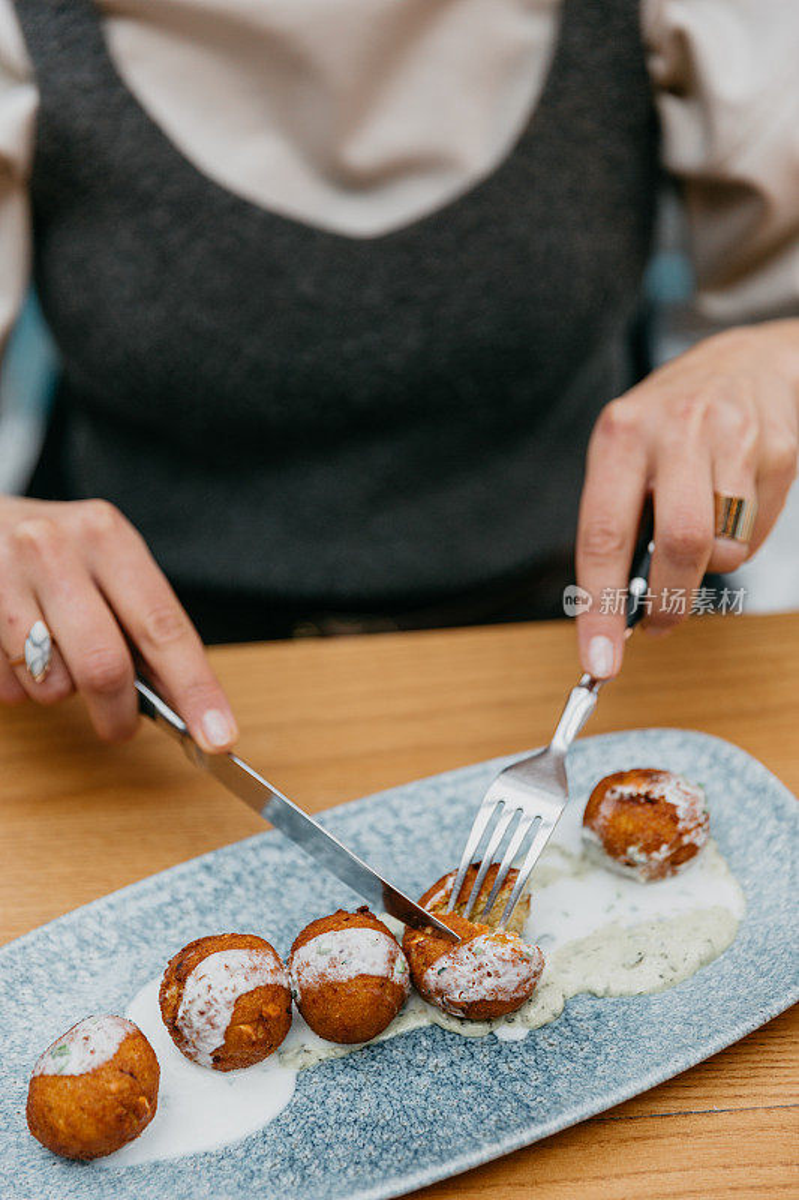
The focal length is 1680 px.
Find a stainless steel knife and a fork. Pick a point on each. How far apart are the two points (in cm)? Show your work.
Stainless steel knife: pixel (291, 821), depth: about 56.3 cm
Fork: pixel (537, 783), depth: about 58.6 cm
Difference across the image: about 8.5 cm
Depth difference = 58.6 - 56.3 = 2.3 cm
Straight-line distance = sqrt(difference across the image^2 + depth difference^2) = sqrt(8.5^2 + 2.3^2) = 8.8 cm
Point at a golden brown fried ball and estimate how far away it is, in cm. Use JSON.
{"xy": [227, 1001], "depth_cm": 50.4}
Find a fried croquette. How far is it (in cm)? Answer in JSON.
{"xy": [93, 1088], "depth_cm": 48.2}
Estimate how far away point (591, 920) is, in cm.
56.1
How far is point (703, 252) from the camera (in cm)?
79.8
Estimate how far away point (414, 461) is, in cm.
77.7
